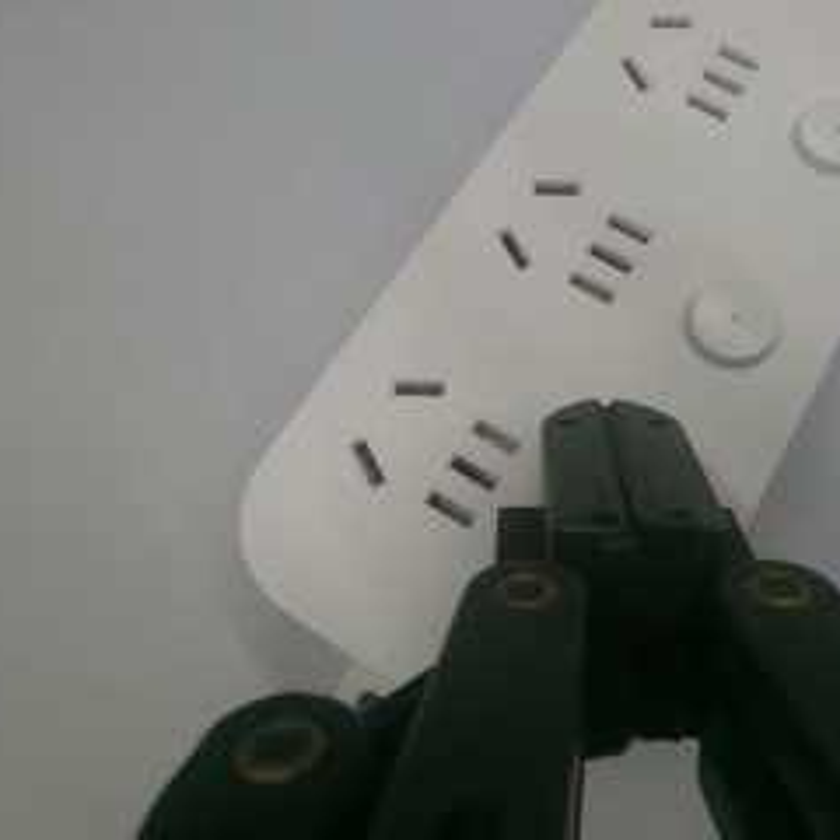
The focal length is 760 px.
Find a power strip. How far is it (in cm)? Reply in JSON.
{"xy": [642, 264], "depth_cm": 12.4}
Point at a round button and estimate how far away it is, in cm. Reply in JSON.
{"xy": [729, 313], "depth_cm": 12.0}
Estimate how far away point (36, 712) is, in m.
0.129
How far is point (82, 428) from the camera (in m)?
0.145
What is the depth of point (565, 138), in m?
0.131
